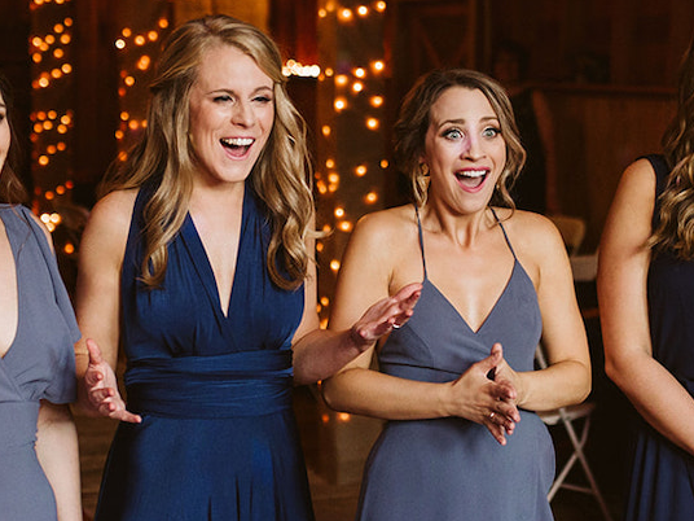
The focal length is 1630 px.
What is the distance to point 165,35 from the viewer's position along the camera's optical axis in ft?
30.8

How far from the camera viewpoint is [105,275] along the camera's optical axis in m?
2.53

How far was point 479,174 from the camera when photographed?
8.45ft

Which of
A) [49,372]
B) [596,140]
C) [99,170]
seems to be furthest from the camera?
[99,170]

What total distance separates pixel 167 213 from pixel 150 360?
0.76 feet

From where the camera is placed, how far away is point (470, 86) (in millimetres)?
2592

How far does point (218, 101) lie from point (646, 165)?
2.33ft

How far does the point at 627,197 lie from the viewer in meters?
2.65

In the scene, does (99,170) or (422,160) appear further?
(99,170)

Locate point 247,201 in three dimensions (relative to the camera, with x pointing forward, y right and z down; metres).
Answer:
(2.60, -0.16, -0.09)

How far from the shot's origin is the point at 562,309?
8.71 feet

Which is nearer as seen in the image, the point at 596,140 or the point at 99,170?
the point at 596,140

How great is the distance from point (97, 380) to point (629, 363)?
862mm

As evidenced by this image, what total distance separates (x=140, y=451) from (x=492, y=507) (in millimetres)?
553

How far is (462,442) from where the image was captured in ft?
8.35

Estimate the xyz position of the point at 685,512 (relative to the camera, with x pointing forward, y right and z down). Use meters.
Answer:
(2.57, 0.53, 0.40)

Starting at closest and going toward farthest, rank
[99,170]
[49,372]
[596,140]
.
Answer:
[49,372]
[596,140]
[99,170]

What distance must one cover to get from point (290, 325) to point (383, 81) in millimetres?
3493

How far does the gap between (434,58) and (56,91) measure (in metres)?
2.83

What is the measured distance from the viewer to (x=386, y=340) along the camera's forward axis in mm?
2608

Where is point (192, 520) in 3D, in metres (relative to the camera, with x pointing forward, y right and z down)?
(2.47, -0.23, 0.39)

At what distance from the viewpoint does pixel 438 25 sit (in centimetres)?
1198

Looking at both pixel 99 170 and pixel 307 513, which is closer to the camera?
pixel 307 513
